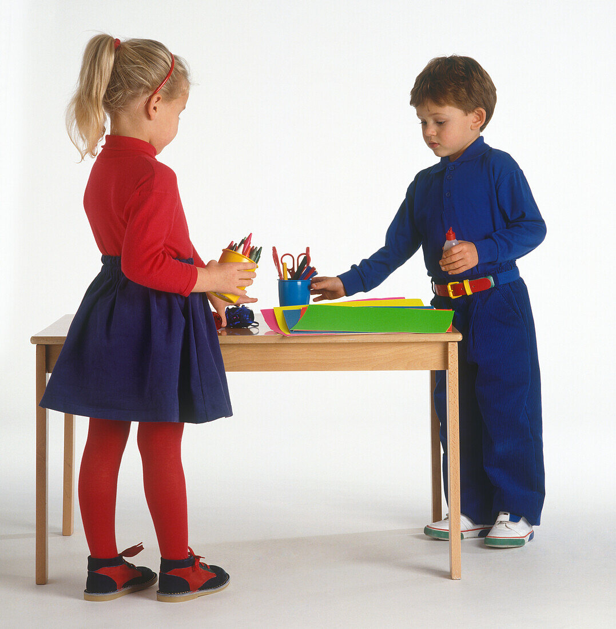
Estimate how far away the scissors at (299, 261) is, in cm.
330.8
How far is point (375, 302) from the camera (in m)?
3.214
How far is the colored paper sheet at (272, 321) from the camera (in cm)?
322.0
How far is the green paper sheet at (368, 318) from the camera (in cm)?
313.6
